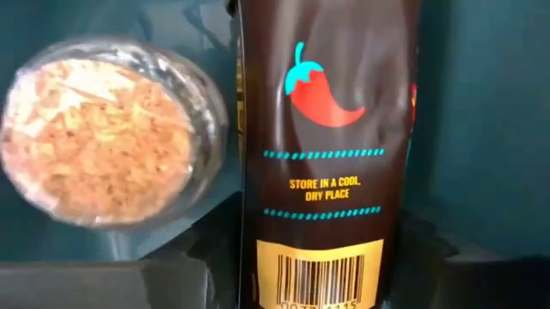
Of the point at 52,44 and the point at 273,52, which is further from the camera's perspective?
the point at 52,44

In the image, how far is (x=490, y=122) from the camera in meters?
0.075

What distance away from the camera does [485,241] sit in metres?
0.079

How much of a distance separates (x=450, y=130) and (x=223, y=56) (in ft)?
0.264

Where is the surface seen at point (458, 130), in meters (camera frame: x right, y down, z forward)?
(0.056, -0.008, 0.085)

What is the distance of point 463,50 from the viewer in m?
0.080

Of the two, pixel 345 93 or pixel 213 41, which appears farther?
pixel 213 41

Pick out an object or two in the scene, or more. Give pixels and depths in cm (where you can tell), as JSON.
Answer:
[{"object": "cork-topped jar", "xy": [94, 129]}, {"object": "red chili label", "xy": [320, 99], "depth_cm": 6.4}]

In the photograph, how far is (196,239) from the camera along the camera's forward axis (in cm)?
6.7

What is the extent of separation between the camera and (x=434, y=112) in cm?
9.1

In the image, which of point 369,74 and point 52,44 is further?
point 52,44

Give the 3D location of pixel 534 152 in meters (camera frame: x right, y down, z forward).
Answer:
(0.062, -0.001, 0.066)

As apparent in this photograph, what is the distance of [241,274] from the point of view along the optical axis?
8.0 cm

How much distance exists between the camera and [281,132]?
0.065 metres

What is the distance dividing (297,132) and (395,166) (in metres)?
0.028

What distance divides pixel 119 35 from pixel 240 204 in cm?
7.0

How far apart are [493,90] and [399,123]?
3.0cm

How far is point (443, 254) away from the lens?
6.0 cm
